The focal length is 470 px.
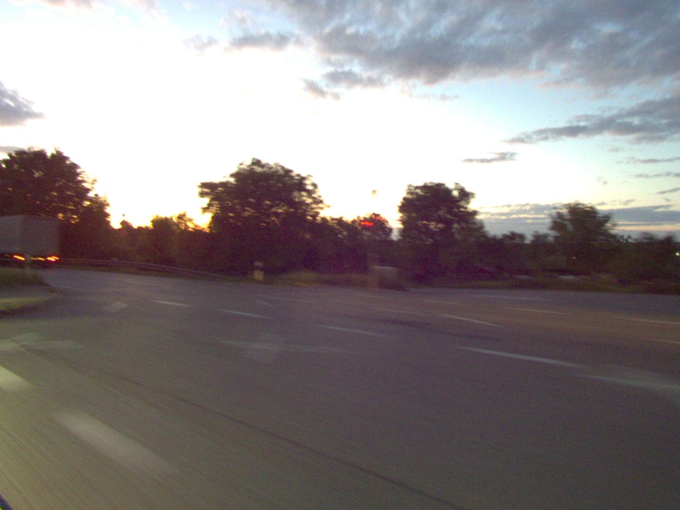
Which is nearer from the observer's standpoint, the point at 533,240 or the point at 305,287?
the point at 305,287

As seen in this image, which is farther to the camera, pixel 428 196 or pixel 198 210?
pixel 428 196

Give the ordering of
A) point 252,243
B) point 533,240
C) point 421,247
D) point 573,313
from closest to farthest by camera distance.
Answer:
point 573,313 < point 252,243 < point 421,247 < point 533,240

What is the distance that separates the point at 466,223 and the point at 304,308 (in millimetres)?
48609

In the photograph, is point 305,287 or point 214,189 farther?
point 214,189

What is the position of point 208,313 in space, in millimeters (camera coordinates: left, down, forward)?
(2926, 1265, 10589)

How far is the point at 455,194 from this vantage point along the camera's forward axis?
6143cm

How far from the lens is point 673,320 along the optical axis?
1179 centimetres

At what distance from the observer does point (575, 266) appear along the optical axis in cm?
6244

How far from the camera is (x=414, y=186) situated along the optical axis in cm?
6523

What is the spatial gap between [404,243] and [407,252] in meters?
2.07

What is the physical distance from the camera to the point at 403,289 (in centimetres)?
2258

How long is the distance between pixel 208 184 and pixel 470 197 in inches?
1546

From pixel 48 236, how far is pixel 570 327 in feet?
124

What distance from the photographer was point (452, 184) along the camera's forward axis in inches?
2429

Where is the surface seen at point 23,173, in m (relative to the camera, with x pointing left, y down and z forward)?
(33.87, -8.49, 50.67)

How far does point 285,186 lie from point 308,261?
15.1 meters

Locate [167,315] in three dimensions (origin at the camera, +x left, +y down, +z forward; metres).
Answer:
(3.68, 1.25, 10.17)

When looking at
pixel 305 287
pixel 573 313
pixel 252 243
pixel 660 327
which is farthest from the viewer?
pixel 252 243

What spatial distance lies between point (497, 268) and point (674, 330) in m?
63.6

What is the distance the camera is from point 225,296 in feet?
52.0

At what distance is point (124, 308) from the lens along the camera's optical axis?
1137 centimetres

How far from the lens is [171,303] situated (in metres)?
12.9
